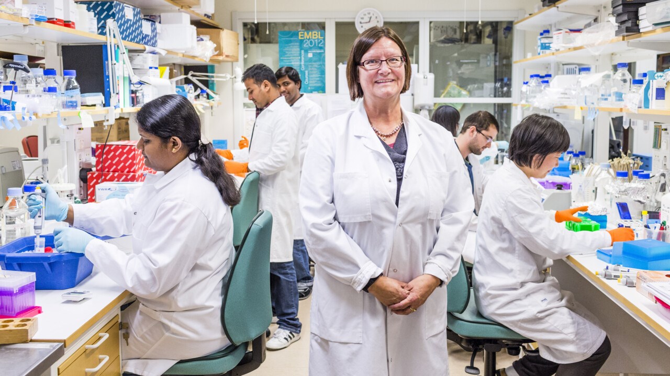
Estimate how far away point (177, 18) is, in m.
4.102
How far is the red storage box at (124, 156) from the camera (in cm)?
332.2
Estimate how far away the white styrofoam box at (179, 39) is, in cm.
408.6
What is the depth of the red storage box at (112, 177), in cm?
328.7
